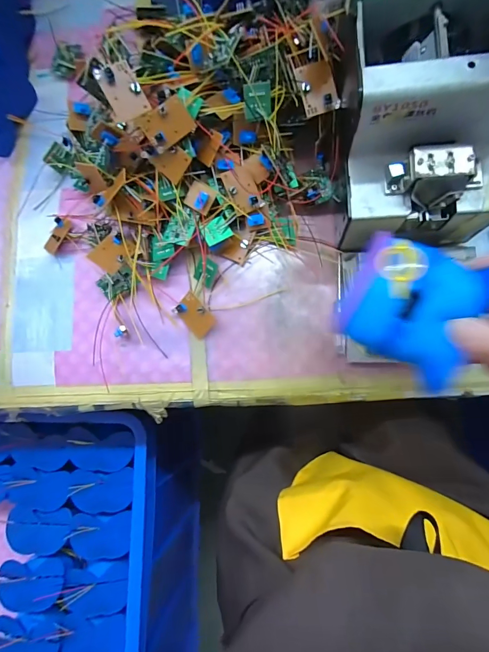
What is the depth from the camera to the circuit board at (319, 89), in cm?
31.0
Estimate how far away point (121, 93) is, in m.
0.294
